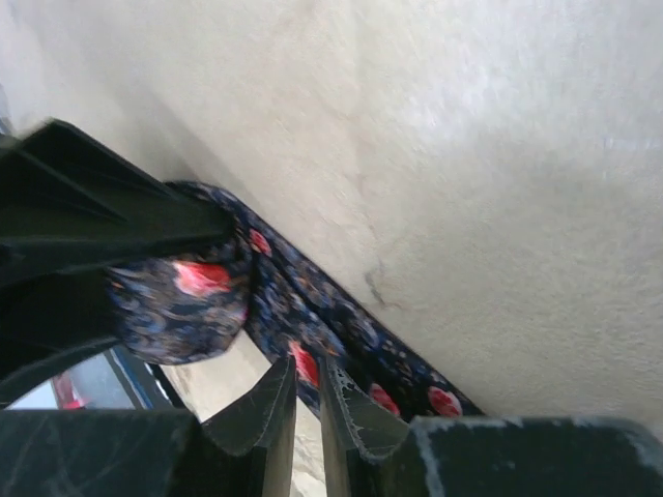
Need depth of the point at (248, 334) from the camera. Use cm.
20.7
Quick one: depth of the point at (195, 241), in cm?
16.8
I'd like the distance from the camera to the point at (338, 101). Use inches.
4.9
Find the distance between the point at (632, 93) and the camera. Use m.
0.077
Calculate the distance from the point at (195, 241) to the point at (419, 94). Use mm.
101
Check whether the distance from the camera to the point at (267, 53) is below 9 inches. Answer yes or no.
yes
